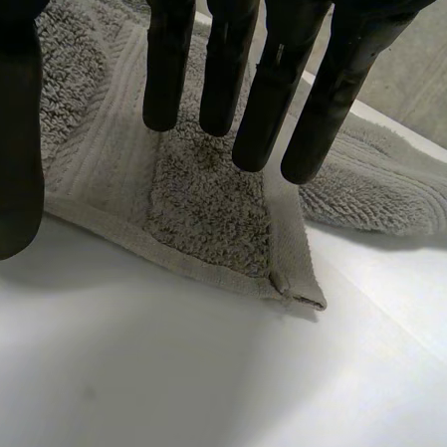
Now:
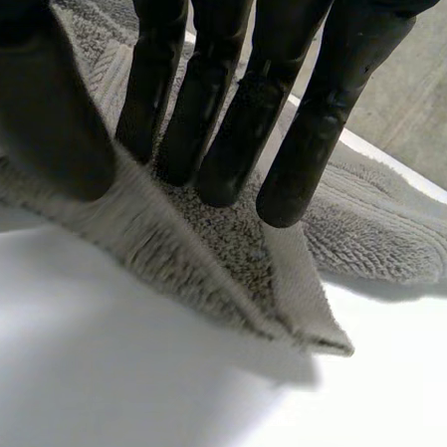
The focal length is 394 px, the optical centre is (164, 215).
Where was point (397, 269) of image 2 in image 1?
[390, 220]
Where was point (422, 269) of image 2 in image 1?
[414, 220]
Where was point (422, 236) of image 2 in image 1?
[416, 190]
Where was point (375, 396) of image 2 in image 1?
[361, 321]
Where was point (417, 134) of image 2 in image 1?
[436, 106]
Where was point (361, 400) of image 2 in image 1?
[347, 323]
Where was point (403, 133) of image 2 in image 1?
[422, 105]
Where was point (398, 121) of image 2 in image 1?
[417, 94]
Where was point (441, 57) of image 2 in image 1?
out of view
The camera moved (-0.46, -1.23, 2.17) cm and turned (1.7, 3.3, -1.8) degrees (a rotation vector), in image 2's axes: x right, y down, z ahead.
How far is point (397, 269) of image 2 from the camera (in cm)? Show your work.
Same point in image 1: (390, 220)
Lens distortion: small
With the camera's turn undone = (390, 220) rotated by (-1.7, -3.3, 1.8) degrees = (361, 238)
Disparity in x = 361 - 397 = -36 px
Pixels from centre = 361 - 164 = 197 px
Depth = (focal length * move right - pixels from centre * move ahead) / disparity = (394 * (-0.46) - 197 * 2.17) / (-36) = (-181.24 - 427.49) / (-36) = -608.73 / (-36) = 16.9 cm
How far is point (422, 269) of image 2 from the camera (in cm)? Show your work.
Same point in image 1: (414, 220)
Lens distortion: small
With the camera's turn undone = (414, 220) rotated by (-1.7, -3.3, 1.8) degrees = (383, 239)
Disparity in x = 383 - 422 = -39 px
Pixels from centre = 383 - 164 = 219 px
Depth = (focal length * move right - pixels from centre * move ahead) / disparity = (394 * (-0.46) - 219 * 2.17) / (-39) = (-181.24 - 475.23) / (-39) = -656.47 / (-39) = 16.8 cm
